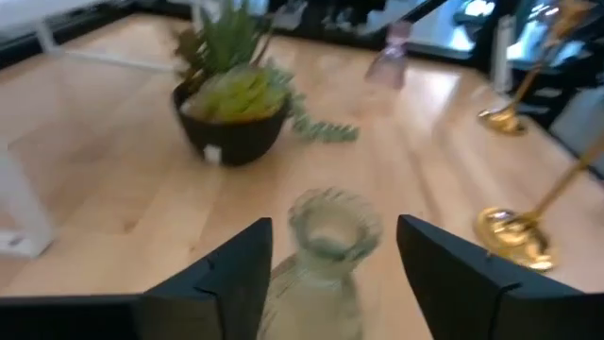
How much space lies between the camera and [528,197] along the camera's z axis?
31.5 centimetres

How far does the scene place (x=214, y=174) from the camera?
273mm

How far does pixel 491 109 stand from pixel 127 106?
20.34 inches

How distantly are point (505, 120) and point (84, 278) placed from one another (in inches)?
19.95

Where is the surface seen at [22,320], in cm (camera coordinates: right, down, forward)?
(-3.3, 1.7, 3.6)

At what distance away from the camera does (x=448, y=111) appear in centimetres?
45.4

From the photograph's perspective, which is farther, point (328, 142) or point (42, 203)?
point (328, 142)

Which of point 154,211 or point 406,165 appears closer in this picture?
point 154,211

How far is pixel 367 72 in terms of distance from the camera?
0.527 m

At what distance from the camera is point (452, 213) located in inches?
10.96

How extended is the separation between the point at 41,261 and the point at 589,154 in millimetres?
364

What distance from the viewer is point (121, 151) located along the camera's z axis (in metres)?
0.278

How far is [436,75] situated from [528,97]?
0.819ft

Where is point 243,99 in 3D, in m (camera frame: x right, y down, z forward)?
(-0.047, -0.058, 0.240)

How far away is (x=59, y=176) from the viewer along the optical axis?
9.63 inches

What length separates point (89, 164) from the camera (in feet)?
0.850

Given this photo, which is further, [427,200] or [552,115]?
[552,115]

